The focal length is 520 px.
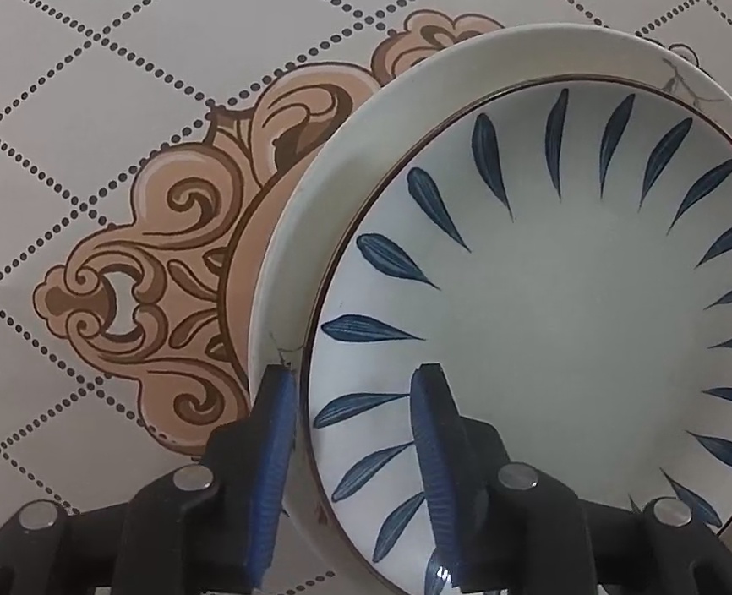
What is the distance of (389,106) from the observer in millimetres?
132

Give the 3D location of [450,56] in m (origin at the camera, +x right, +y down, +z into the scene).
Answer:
(0.024, -0.066, 0.131)

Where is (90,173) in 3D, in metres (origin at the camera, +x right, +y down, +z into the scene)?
(-0.103, -0.044, 0.170)

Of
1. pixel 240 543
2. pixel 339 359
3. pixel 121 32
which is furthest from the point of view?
pixel 121 32

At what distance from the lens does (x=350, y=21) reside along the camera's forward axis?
170 millimetres

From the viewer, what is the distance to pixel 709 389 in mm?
167

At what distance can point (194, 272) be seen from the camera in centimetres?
17.6

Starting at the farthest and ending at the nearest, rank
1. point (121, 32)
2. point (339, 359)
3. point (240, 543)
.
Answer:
point (121, 32), point (339, 359), point (240, 543)

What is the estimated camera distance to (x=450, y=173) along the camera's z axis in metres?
0.143

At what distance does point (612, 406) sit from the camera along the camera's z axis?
16.8 cm

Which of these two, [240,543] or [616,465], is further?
[616,465]

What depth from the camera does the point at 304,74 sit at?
6.75 inches

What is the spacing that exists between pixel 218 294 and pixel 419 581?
118mm

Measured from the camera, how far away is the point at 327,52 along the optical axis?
171mm

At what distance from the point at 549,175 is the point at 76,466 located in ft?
0.682

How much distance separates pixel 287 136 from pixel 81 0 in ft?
0.357

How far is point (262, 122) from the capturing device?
0.172 meters

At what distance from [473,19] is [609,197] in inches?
3.29

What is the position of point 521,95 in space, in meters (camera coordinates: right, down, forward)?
(0.044, -0.056, 0.133)

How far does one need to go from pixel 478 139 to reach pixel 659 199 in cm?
7.4

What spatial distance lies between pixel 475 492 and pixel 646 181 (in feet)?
0.423

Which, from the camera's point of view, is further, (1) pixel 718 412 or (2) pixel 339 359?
(1) pixel 718 412

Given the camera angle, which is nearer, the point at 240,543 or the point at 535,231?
the point at 240,543
